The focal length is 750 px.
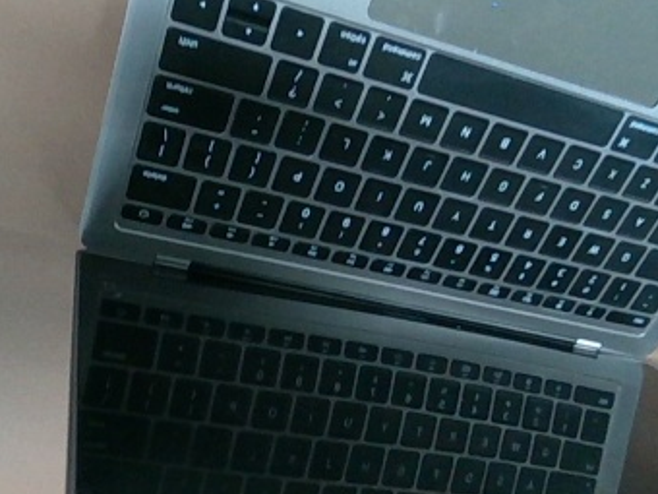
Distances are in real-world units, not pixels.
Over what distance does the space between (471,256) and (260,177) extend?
0.108 m

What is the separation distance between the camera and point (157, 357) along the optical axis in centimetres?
25.2

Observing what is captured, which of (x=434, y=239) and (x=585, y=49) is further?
(x=434, y=239)

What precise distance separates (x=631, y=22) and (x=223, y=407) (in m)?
0.220

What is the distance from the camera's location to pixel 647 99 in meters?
0.331

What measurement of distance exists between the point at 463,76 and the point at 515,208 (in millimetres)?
70

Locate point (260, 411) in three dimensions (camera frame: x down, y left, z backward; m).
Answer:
(0.054, 0.023, -0.241)

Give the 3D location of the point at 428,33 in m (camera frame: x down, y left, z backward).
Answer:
(-0.080, -0.037, -0.294)

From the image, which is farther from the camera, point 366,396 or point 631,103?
point 631,103

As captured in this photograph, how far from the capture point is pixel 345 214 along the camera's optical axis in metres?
0.326

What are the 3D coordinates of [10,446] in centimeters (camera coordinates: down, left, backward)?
(10.0, 15.9, -35.5)

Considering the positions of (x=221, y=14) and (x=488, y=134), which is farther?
(x=488, y=134)

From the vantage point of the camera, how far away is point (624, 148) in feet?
1.119

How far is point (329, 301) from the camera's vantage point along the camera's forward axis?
1.141 feet

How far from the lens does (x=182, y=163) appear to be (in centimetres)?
29.7

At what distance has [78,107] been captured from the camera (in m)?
0.282

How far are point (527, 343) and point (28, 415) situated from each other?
0.251m

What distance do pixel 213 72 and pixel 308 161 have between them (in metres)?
0.054

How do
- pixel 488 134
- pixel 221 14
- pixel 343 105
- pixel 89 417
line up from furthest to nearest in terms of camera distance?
pixel 488 134 → pixel 343 105 → pixel 221 14 → pixel 89 417

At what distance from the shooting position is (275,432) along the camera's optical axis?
0.232m

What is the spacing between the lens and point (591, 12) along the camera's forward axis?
0.305 metres

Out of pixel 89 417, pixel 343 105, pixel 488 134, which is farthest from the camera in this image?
pixel 488 134

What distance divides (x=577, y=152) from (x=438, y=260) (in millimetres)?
75
